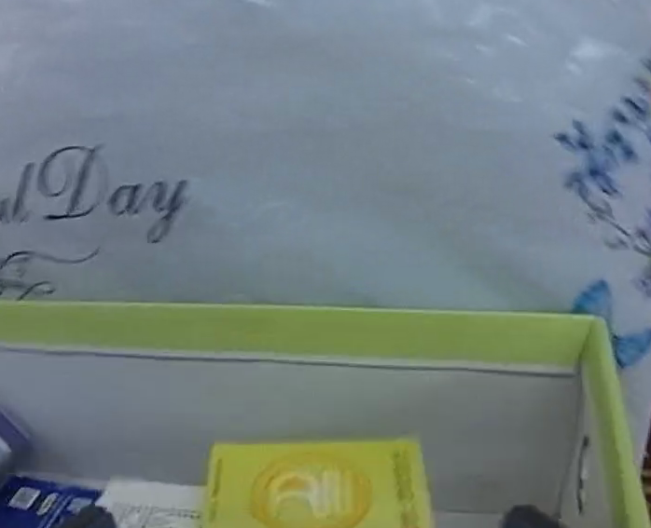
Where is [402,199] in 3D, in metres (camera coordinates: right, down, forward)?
(0.023, -0.020, 0.209)

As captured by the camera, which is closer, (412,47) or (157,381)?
(412,47)

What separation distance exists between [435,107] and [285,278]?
2.92 inches

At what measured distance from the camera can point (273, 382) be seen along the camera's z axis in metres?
0.233

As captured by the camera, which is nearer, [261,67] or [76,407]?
[261,67]

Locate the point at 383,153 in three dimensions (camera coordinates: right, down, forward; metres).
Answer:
(0.017, -0.033, 0.204)

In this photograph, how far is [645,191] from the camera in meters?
0.192

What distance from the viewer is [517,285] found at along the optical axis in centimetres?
21.2

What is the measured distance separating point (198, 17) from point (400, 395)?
0.447 feet

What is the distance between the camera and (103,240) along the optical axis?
23.5 cm

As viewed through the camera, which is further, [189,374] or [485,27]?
[189,374]

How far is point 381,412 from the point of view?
229 mm

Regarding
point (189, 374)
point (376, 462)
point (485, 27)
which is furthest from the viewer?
point (189, 374)

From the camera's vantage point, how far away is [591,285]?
0.207m

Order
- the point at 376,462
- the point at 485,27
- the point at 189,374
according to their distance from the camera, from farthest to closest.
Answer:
1. the point at 189,374
2. the point at 376,462
3. the point at 485,27

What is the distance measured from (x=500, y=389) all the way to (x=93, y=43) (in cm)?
17.2

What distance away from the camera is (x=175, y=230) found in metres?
0.228

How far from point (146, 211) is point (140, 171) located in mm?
14

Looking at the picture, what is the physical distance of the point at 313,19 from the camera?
0.193 meters

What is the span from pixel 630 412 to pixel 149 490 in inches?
7.09

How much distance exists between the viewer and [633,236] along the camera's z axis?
19.8 cm

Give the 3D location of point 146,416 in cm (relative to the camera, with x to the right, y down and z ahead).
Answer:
(-6.7, 5.7, 25.1)

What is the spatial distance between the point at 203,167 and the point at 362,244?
2.19 inches
